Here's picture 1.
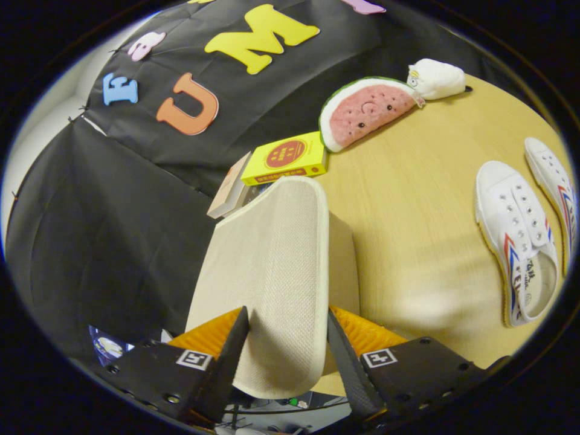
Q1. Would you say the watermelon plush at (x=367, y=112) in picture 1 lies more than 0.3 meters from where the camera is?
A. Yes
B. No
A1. A

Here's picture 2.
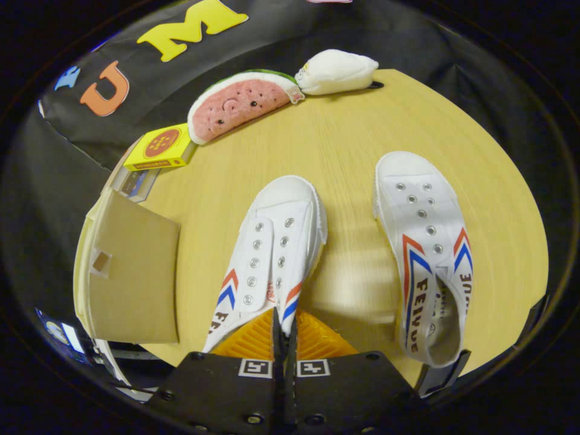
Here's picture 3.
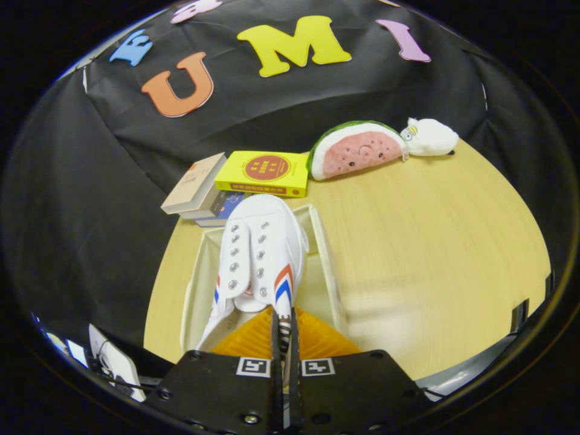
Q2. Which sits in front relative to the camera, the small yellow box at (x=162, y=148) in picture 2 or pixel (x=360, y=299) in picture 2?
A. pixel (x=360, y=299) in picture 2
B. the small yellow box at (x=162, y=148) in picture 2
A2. A

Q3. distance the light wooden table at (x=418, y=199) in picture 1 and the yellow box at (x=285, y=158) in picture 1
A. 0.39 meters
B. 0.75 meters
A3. A

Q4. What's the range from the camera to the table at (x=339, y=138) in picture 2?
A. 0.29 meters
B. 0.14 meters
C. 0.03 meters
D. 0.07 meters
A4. A

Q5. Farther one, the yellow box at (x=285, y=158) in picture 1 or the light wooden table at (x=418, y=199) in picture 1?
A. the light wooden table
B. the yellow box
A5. B

